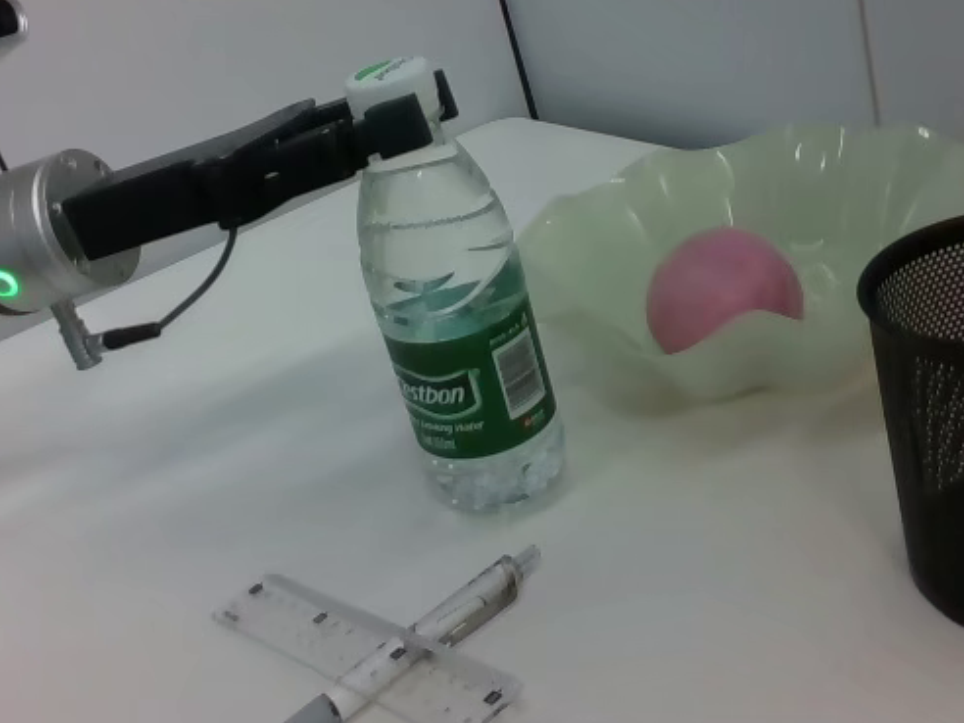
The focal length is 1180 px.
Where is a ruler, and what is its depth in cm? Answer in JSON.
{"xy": [298, 622], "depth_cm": 44.9}
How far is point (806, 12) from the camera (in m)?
0.661
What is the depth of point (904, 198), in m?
0.562
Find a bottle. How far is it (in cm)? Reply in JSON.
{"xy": [463, 332], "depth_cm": 43.6}
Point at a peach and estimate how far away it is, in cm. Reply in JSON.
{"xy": [725, 294], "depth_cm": 49.2}
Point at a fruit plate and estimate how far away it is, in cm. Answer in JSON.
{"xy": [845, 175], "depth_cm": 59.2}
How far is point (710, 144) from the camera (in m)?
0.797
